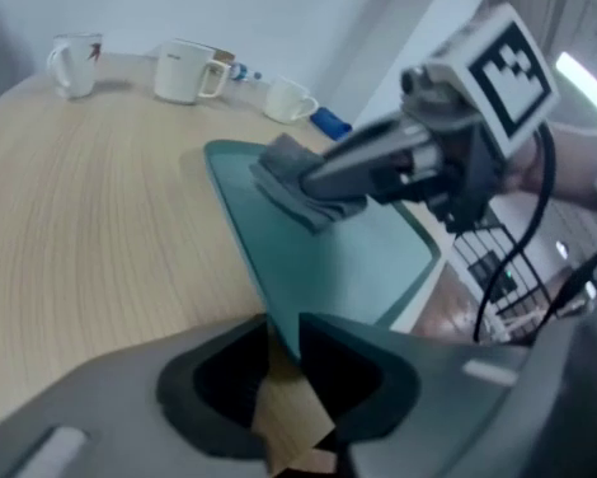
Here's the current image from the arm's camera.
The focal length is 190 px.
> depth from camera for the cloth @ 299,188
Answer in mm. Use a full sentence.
The cloth @ 299,188 has a depth from the camera of 154 millimeters.
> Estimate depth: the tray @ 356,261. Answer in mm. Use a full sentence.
The tray @ 356,261 is at a depth of 195 millimeters.
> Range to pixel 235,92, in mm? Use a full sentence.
The camera sees pixel 235,92 at a depth of 410 millimeters.
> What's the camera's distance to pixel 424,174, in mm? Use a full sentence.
The z-distance from the camera to pixel 424,174 is 122 millimeters.
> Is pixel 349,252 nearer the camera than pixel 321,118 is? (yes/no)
Yes
